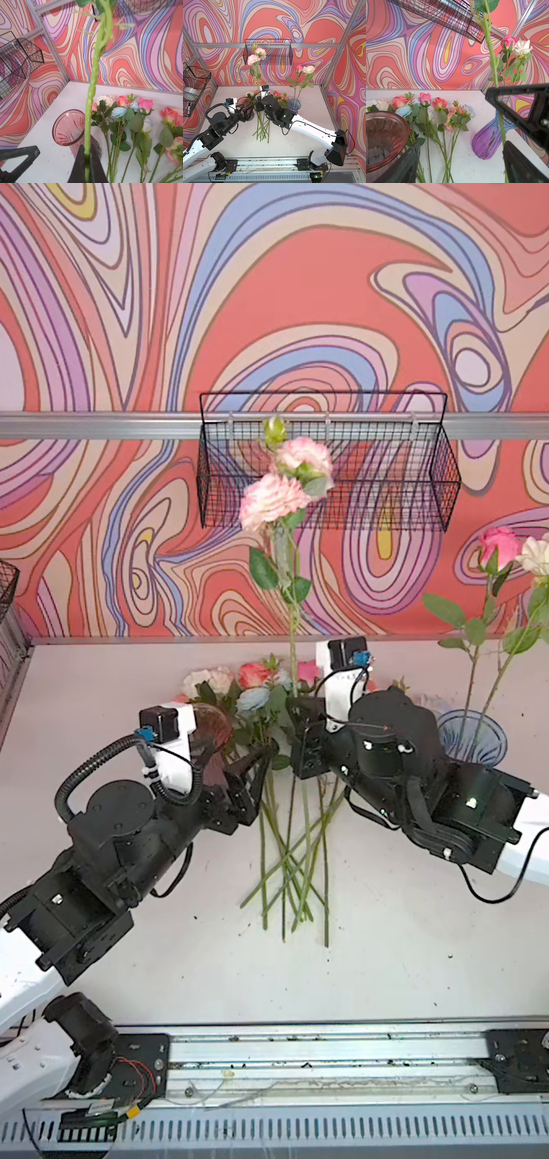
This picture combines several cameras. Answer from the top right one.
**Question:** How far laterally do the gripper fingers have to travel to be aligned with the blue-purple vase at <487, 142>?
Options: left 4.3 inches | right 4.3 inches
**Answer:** right 4.3 inches

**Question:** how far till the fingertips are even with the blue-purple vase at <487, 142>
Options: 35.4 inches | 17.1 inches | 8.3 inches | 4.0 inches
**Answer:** 8.3 inches

